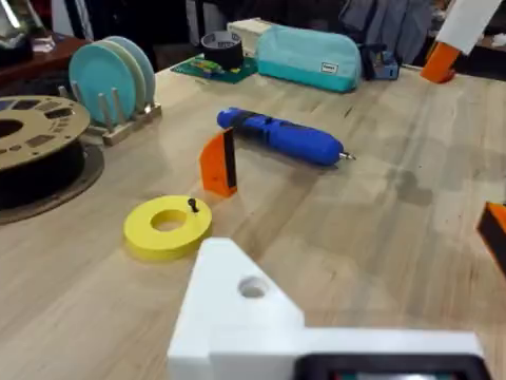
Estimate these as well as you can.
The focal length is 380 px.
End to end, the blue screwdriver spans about twenty-one centimetres.
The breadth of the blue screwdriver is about five centimetres.
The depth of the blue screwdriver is fifty-three centimetres.
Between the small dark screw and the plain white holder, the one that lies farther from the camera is the small dark screw.
